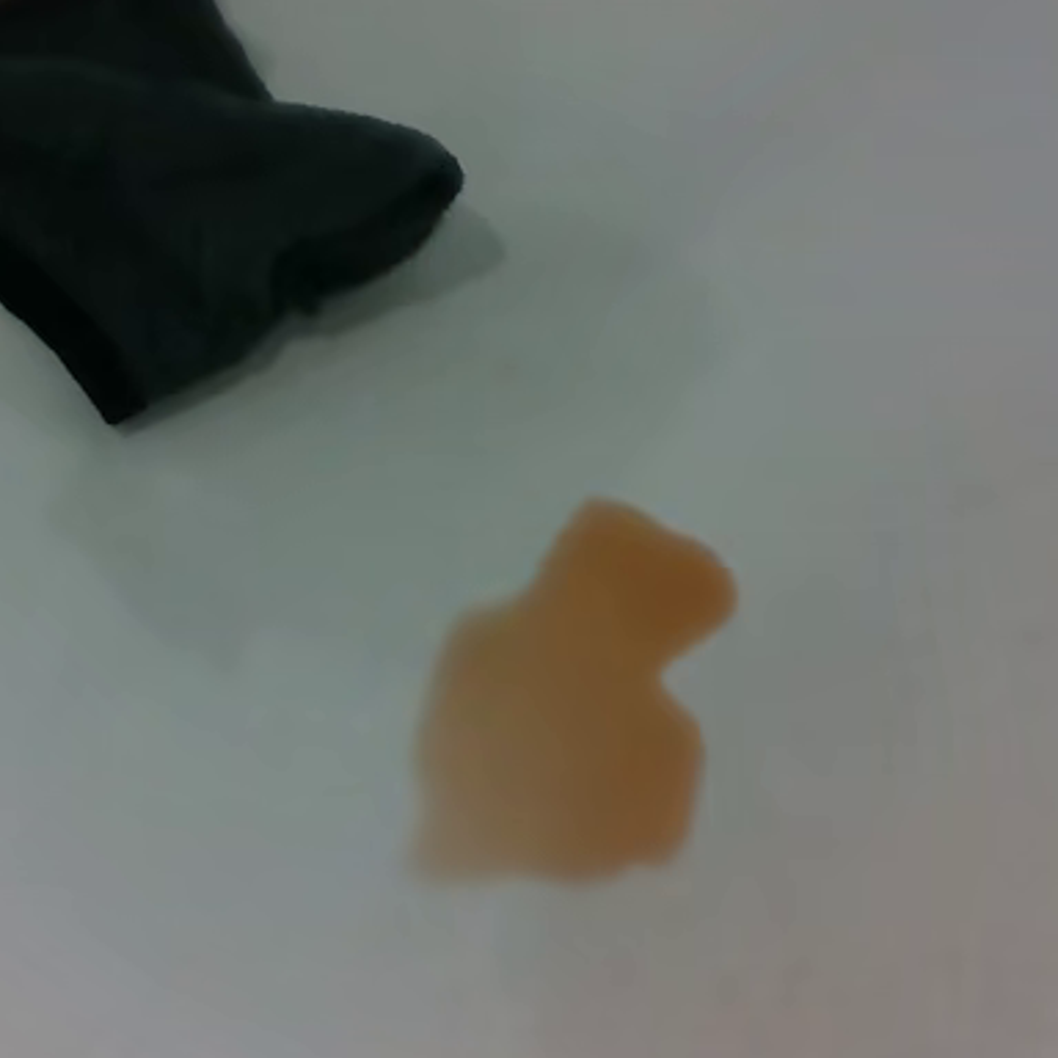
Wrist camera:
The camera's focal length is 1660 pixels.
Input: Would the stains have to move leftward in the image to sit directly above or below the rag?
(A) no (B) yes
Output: B
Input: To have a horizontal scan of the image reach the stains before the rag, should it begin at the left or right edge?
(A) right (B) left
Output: A
